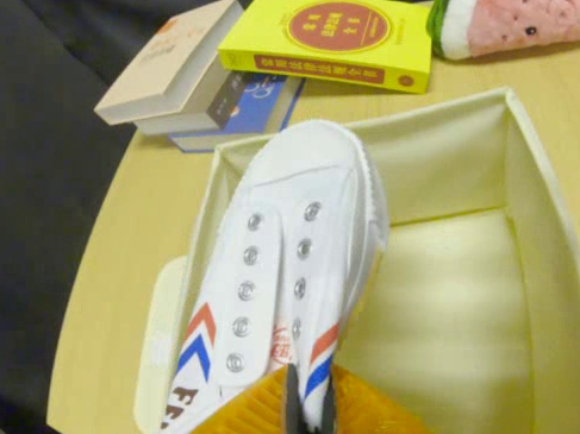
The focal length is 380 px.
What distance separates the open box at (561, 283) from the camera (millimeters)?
approx. 150 millimeters
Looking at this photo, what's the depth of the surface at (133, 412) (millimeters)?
approx. 340 millimeters
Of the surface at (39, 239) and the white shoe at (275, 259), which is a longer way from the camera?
the surface at (39, 239)
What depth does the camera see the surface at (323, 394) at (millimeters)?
approx. 117 millimeters
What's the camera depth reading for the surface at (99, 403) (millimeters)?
approx. 366 millimeters
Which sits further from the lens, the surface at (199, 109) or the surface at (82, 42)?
the surface at (82, 42)
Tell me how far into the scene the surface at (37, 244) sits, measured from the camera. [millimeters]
approx. 760 millimeters
